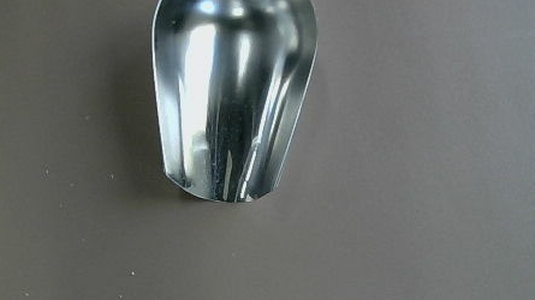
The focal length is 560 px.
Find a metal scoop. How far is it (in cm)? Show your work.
Pixel: (235, 23)
Opposite edges: (153, 37), (315, 37)
Span in pixels = 315 − 153 = 162 px
Actual span ≈ 9.5 cm
Distance = focal length × actual span / span in pixels = 560 × 9.5 / 162 = 32.8 cm
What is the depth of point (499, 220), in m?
0.344
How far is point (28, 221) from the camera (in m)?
0.361
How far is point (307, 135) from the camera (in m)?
0.356
